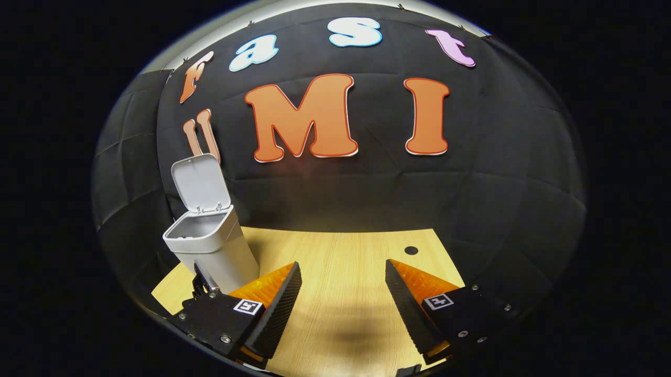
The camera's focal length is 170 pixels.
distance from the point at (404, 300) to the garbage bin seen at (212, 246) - 0.339 meters
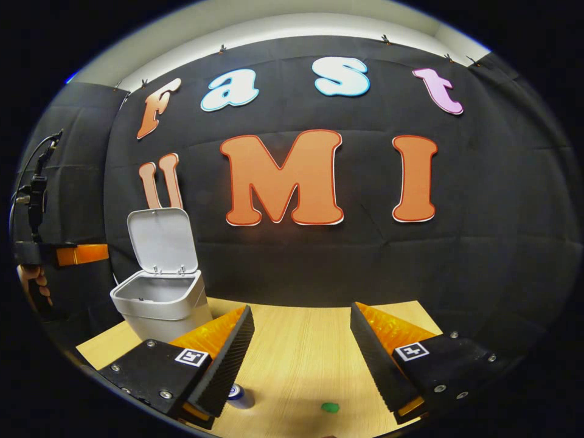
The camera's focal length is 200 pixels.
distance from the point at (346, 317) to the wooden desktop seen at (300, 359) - 0.243 meters
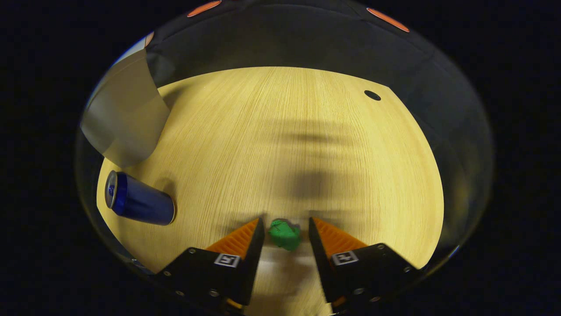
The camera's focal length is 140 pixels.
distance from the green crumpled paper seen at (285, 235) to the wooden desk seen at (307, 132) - 0.161 meters
